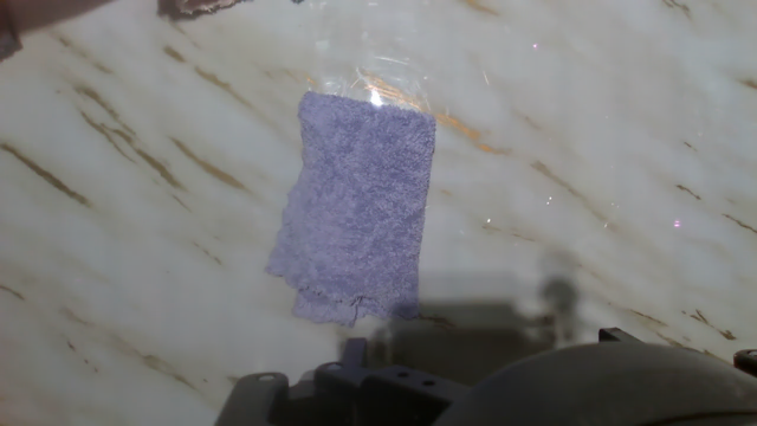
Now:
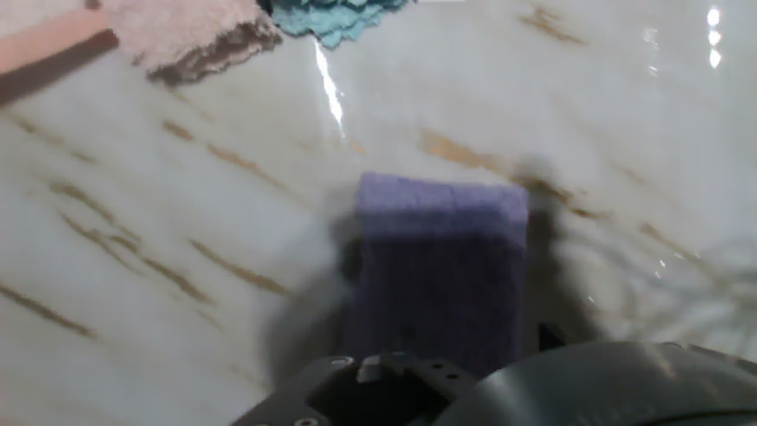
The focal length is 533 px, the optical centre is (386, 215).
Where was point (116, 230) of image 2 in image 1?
[118, 125]
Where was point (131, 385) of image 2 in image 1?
[113, 248]
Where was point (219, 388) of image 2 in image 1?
[181, 259]
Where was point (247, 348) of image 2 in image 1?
[207, 229]
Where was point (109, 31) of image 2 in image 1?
out of view
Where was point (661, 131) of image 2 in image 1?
[554, 88]
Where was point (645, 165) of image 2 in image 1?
[539, 113]
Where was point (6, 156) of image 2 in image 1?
[46, 62]
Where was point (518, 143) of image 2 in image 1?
[437, 87]
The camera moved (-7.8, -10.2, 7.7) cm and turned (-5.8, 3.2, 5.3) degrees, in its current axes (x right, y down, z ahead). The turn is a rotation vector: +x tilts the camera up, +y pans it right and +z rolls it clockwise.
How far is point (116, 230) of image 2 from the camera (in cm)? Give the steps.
In image 1: (118, 125)
Lens distortion: small
Corrected for the turn = (118, 125) rotated by (5.8, -3.2, -5.3) degrees = (63, 93)
Parallax in y = 93 - 230 = -137 px
Pixels from centre = 93 - 215 = -122 px
Depth = (focal length * move down - pixels from centre * move ahead) / parallax = (533 * (-10.2) - (-122) * 7.7) / (-137) = (-5436.6 - (-939.4)) / (-137) = -4497.2 / (-137) = 32.8 cm
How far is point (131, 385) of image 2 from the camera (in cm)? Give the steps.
In image 1: (113, 248)
Lens distortion: small
Corrected for the turn = (113, 248) rotated by (5.8, -3.2, -5.3) degrees = (77, 221)
Parallax in y = 221 - 385 = -164 px
Pixels from centre = 221 - 215 = 6 px
Depth = (focal length * move down - pixels from centre * move ahead) / parallax = (533 * (-10.2) - 6 * 7.7) / (-164) = (-5436.6 - 46.2) / (-164) = -5482.8 / (-164) = 33.4 cm
